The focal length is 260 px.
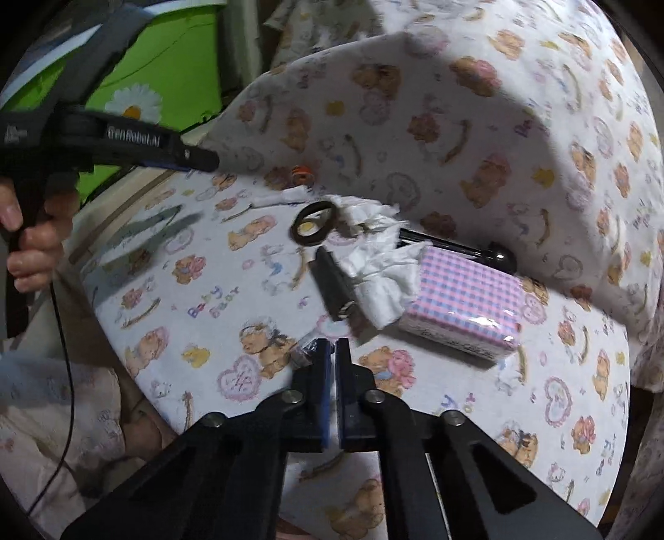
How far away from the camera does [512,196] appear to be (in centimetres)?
14.5

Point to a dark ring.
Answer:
(313, 224)

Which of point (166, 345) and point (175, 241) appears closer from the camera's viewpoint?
point (166, 345)

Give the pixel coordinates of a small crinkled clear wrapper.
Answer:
(303, 353)

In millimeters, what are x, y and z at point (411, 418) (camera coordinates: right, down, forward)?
(24, 41, 66)

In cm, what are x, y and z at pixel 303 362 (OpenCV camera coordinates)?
(-1.5, 4.4, 13.1)

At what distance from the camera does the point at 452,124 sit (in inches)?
5.42

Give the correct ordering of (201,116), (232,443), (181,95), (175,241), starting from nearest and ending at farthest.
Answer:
(232,443) → (175,241) → (181,95) → (201,116)

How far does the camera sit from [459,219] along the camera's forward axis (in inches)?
7.37

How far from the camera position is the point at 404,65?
0.123 metres

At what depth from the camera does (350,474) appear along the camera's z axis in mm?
100

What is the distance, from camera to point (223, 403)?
0.123 meters

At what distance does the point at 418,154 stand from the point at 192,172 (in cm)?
28.1

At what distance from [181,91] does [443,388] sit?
54.0 cm

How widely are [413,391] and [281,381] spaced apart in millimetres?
74

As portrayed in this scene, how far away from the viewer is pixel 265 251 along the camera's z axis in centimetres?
19.5

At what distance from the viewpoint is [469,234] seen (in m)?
0.190

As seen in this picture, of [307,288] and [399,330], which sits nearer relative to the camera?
[399,330]

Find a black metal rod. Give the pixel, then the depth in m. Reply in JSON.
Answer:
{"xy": [457, 247], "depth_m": 0.178}

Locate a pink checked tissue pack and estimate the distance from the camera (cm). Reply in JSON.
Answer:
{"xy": [465, 299], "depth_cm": 12.8}

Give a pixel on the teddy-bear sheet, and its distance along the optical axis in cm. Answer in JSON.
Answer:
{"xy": [208, 308], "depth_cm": 16.3}

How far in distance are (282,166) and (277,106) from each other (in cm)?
6.9
